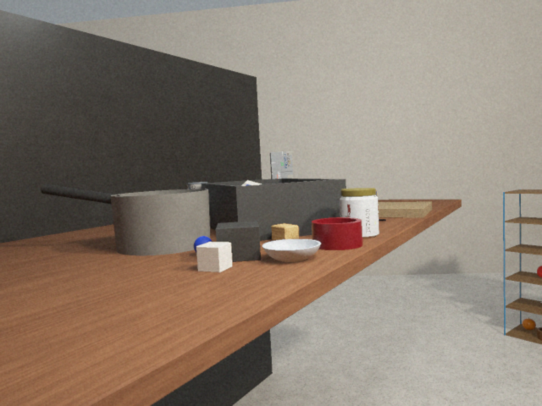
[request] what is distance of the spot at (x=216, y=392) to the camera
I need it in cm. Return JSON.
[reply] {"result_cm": 179.6}
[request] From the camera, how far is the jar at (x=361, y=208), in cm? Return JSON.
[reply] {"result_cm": 86.1}
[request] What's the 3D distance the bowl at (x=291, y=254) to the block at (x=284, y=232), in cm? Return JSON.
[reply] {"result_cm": 18.7}
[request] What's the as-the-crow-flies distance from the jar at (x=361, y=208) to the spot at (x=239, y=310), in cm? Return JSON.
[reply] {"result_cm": 45.9}
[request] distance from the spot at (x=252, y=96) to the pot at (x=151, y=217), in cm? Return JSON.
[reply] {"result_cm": 132.9}
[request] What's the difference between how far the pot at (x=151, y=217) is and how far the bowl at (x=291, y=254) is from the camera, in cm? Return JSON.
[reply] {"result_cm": 13.8}
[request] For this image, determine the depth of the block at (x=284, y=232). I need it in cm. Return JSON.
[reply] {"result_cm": 85.6}
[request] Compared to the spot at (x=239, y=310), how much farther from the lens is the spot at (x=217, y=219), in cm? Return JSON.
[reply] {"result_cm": 60.8}
